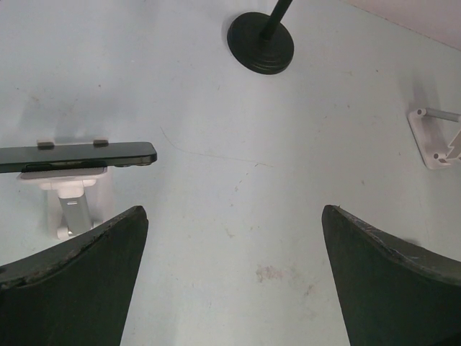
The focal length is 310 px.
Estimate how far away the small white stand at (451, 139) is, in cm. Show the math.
Real size ~ 8.8 cm
Opposite edges: (451, 165), (452, 113)
Size in the image = sqrt((452 - 451)**2 + (165 - 113)**2) = 52 px
Depth = focal length * real size / size in the image = 310 * 8.8 / 52 = 52.5 cm
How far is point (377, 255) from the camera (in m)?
0.091
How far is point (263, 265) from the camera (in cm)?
39.1
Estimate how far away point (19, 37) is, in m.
0.385
